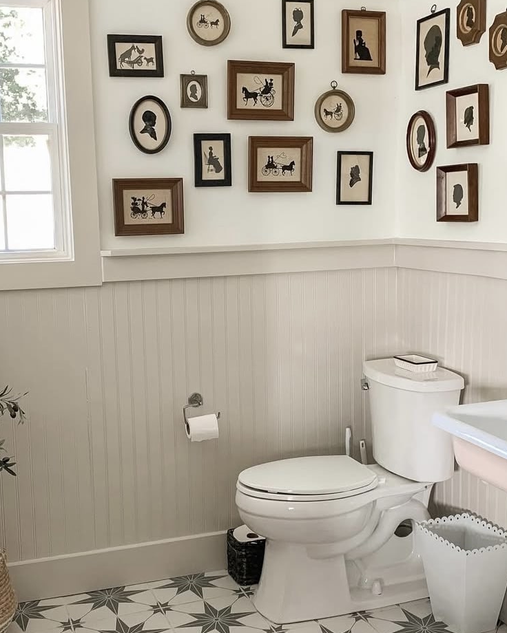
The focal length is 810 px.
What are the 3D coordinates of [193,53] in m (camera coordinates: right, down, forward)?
(-0.22, -0.97, 3.02)

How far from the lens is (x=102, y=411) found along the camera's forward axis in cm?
305

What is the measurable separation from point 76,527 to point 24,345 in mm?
724

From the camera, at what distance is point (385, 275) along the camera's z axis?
338 cm

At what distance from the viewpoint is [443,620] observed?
9.13ft

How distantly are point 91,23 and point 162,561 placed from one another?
6.65ft

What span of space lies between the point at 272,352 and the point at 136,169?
0.89 m

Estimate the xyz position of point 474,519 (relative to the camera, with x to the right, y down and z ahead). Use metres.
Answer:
(0.78, 0.71, 2.87)

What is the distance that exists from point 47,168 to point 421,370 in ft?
5.11

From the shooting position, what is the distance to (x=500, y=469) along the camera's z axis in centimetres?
203

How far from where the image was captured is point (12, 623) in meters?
2.84

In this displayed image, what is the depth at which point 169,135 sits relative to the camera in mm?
3004

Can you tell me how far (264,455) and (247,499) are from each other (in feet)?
1.60

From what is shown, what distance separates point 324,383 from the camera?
3.34m

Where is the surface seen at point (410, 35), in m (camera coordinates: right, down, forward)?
(0.62, -1.10, 3.22)

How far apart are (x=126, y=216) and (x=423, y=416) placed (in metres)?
1.30

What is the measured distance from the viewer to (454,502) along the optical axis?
3.08 metres

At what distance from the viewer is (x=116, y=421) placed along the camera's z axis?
3067mm
